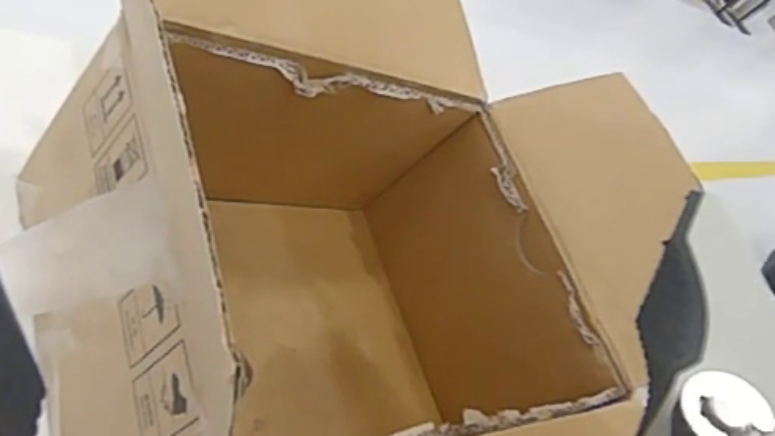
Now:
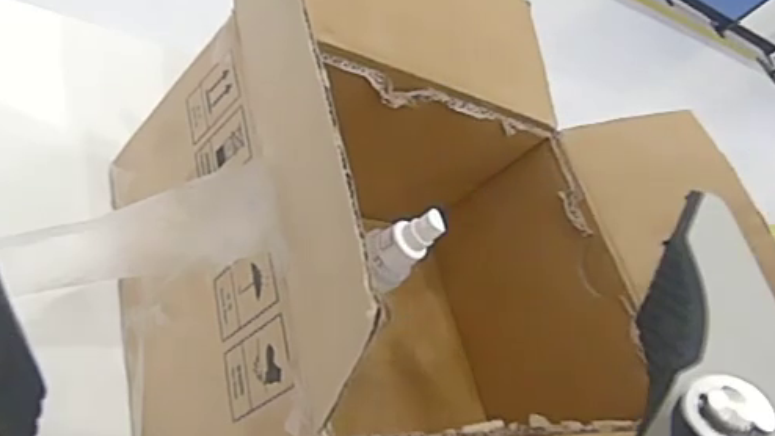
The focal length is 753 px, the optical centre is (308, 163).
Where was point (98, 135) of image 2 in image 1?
[1, 147]
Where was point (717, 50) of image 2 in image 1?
out of view
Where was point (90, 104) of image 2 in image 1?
out of view
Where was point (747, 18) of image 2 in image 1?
out of view
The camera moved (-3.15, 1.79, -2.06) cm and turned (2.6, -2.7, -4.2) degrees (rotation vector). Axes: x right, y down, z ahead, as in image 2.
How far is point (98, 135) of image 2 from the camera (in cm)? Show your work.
In image 1: (1, 147)
Lens distortion: small
Corrected for the turn = (1, 147) rotated by (-2.6, 2.7, 4.2) degrees = (42, 160)
Parallax in x = 42 − 98 = -56 px
Pixels from centre = 42 − 308 = -266 px
Depth = (focal length × move right − pixels from centre × move ahead) / parallax = (753 × (-3.15) − (-266) × (-2.06)) / (-56) = (-2371.95 − 547.96) / (-56) = -2919.91 / (-56) = 52.1 cm
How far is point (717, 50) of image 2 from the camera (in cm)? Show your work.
In image 1: out of view, so can't triangulate
Depth by eye ≈ 415.5 cm
